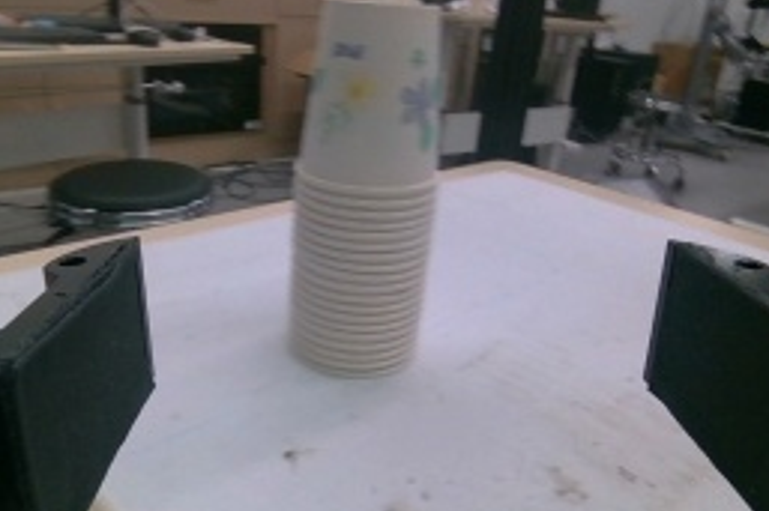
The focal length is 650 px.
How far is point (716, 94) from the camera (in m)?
4.618
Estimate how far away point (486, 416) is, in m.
0.311
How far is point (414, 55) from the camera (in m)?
0.282
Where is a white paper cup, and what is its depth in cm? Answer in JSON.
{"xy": [375, 103], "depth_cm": 28.3}
